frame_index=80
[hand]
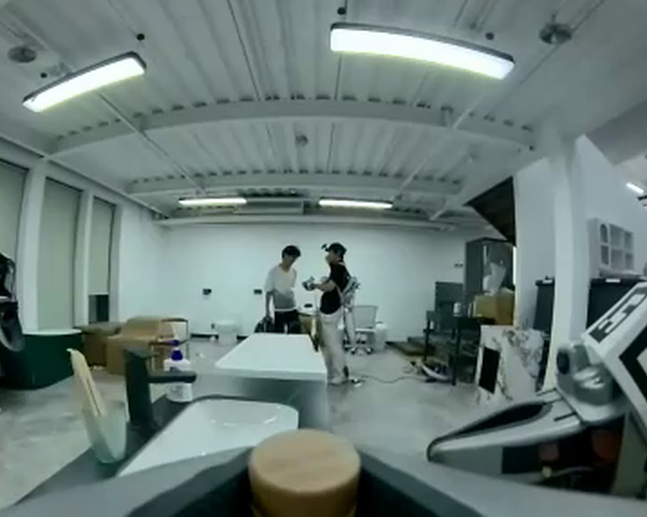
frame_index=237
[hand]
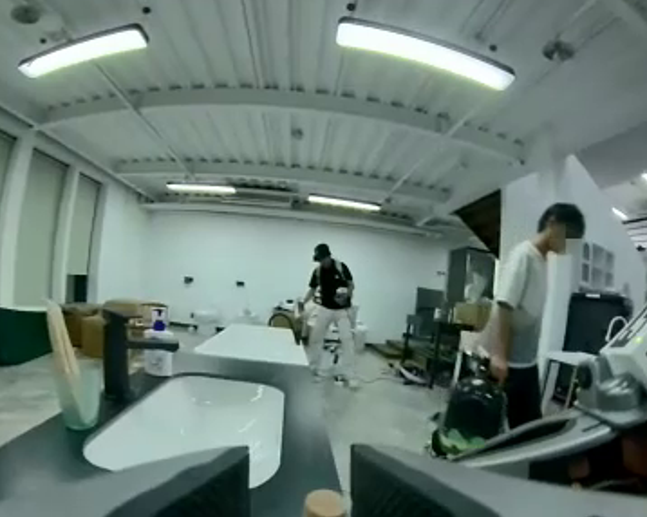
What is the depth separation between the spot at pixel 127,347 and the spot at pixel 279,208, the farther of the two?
Approx. 4.23 m

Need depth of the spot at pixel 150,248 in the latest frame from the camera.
Approx. 4.56 m

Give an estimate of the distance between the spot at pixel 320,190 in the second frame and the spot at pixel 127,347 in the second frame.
Approx. 4.35 m

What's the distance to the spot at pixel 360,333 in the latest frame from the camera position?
Approx. 4.46 m

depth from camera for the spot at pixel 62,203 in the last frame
Approx. 2.81 m

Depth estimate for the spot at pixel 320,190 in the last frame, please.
Approx. 4.56 m

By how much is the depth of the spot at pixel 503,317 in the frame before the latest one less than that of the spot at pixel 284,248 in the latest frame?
1.86 m

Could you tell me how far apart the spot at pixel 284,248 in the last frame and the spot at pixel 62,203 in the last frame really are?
Approx. 3.51 m

